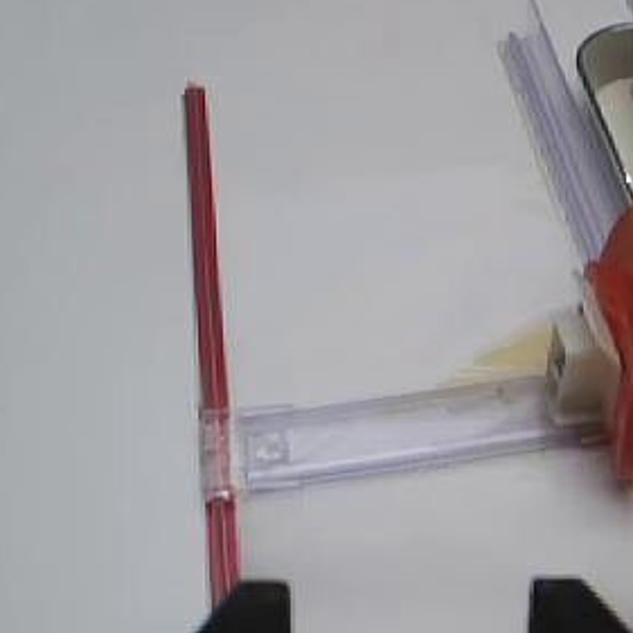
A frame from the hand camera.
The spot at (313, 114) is 0mm above the work surface.
